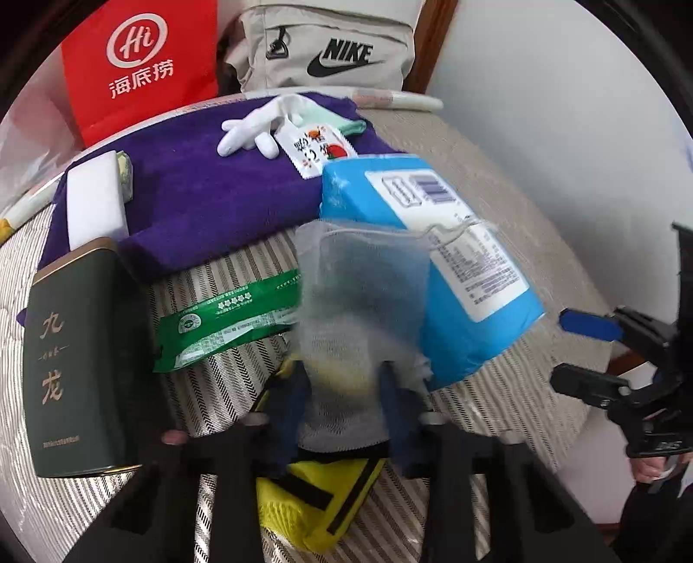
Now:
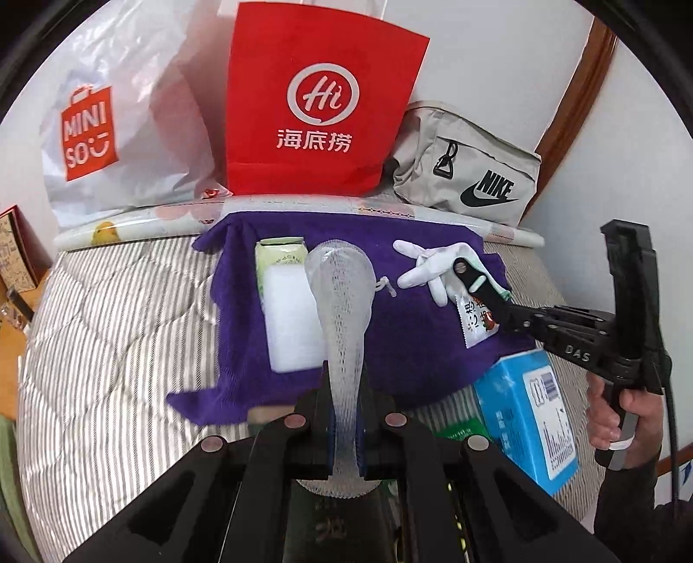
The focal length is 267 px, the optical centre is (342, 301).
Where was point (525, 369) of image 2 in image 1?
[370, 168]
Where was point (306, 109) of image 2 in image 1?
[126, 58]
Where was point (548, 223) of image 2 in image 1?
[450, 92]
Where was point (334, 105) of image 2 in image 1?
[147, 43]
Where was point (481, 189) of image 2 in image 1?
[328, 57]
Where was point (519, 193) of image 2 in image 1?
[384, 55]
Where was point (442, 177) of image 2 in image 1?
[278, 59]
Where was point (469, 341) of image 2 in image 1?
[307, 174]
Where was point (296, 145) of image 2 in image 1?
[127, 89]
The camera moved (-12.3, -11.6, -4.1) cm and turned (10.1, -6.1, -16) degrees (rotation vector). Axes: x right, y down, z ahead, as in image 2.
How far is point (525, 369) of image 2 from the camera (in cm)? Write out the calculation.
Match in image 1: (370, 168)
Lens distortion: too large to triangulate
Estimated depth: about 21.1 cm
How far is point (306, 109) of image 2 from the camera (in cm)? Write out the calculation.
Match in image 1: (126, 58)
Lens distortion: too large to triangulate
Estimated depth: about 25.5 cm
